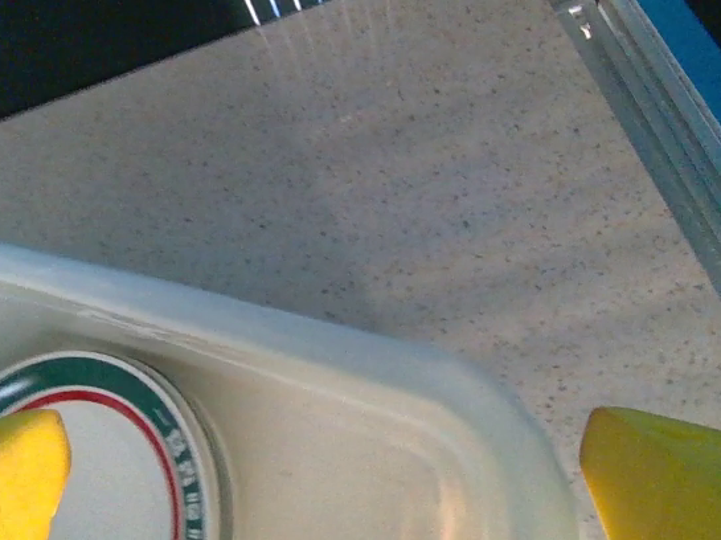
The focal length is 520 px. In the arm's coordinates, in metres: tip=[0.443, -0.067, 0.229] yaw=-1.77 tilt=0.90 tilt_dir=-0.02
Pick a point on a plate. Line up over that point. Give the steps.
Plate: pixel (142, 496)
Where the gripper would land: (406, 463)
Error right in the image ≈ -0.132 m
Error up in the image ≈ -0.017 m
Image right, in the arm's axes = (cos(yaw), sin(yaw)) = (cos(-1.77), sin(-1.77)) = (-0.198, -0.980)
Image up, in the arm's axes = (-sin(yaw), cos(yaw)) = (0.980, -0.198)
Move = error right * image right + error up * image up = -0.132 * (-0.198, -0.980) + (-0.017) * (0.980, -0.198) = (0.009, 0.133) m
Goal = tip + move = (0.443, -0.067) + (0.009, 0.133) = (0.452, 0.066) m
Length of the move = sqrt(0.009^2 + 0.133^2) = 0.133 m
Lined up before the move (within 0.02 m)? 0.133 >= 0.02, so no
